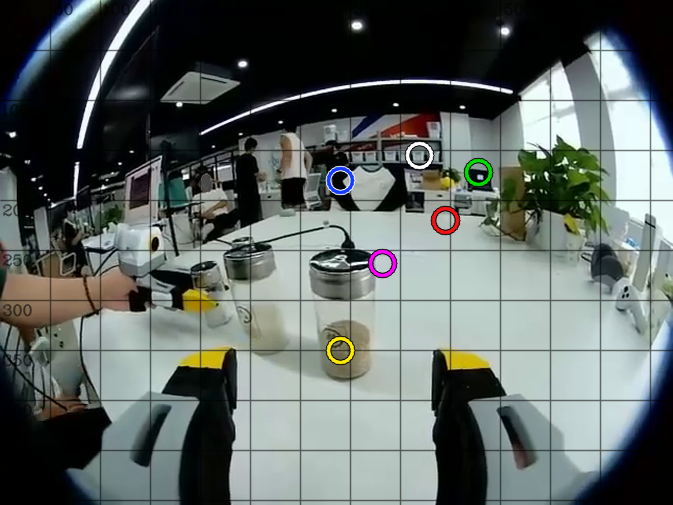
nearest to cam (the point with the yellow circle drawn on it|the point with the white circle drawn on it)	the point with the yellow circle drawn on it
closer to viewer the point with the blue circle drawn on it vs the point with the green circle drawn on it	the point with the blue circle drawn on it
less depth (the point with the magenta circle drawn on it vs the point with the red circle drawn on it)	the point with the magenta circle drawn on it
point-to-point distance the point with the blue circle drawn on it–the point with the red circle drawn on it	27.6 in
